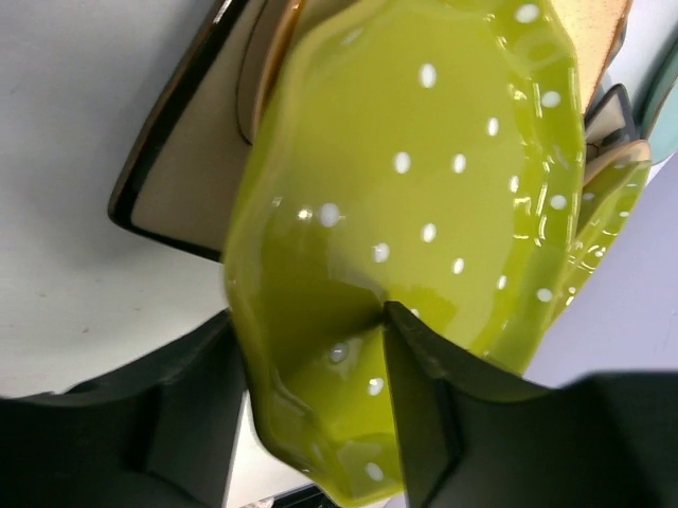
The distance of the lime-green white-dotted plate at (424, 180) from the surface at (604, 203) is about 203 mm.
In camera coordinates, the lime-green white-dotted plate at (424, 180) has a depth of 146 mm.
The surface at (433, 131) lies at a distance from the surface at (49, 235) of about 130 mm.
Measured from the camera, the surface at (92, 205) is 133 mm away.
